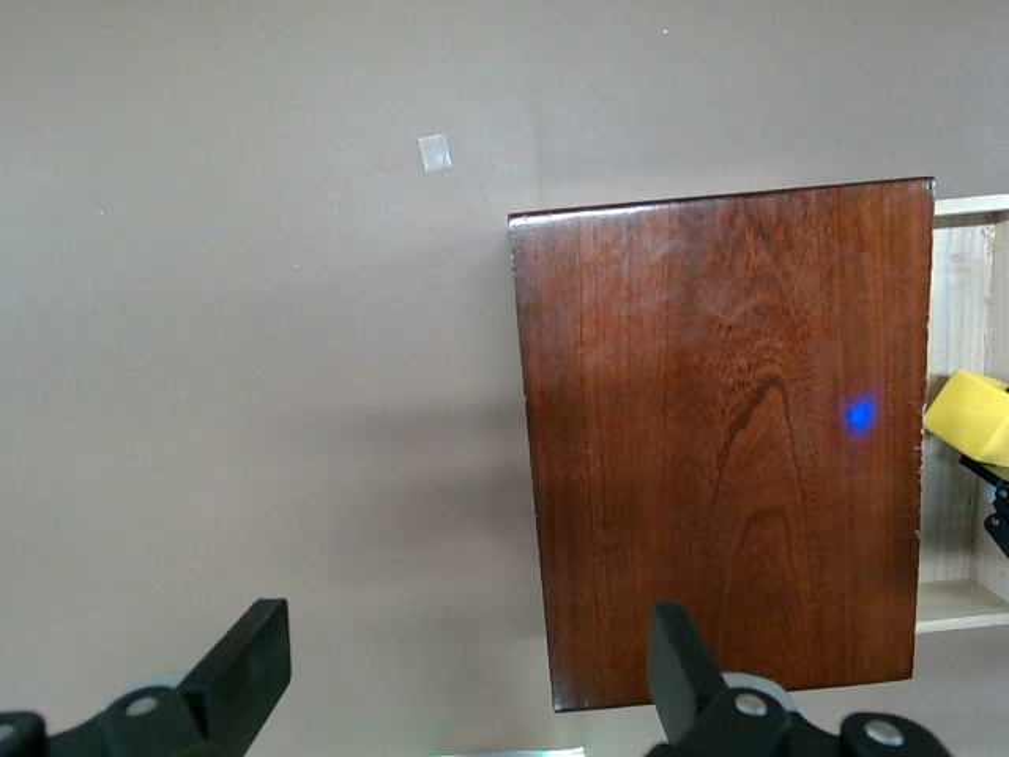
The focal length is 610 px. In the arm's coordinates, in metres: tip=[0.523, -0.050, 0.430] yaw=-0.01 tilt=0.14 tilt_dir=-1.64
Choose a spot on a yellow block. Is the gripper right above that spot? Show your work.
Yellow block: pixel (968, 413)
Spot straight below the gripper: (502, 350)
Gap right in the image ≈ 0.344 m
Gap up in the image ≈ -0.028 m
Image right, in the arm's axes = (cos(yaw), sin(yaw)) = (cos(-0.01), sin(-0.01)) = (1.000, -0.010)
Image up, in the arm's axes = (-sin(yaw), cos(yaw)) = (0.010, 1.000)
Move = gap right × image right + gap up × image up = 0.344 × (1.000, -0.010) + (-0.028) × (0.010, 1.000) = (0.344, -0.031) m
Target = tip + move = (0.523, -0.050) + (0.344, -0.031) = (0.867, -0.081) m
Distance to move = √(0.344² + (-0.031)²) = 0.345 m
Lined up (within 0.02 m)? 0.345 ≥ 0.02, so no
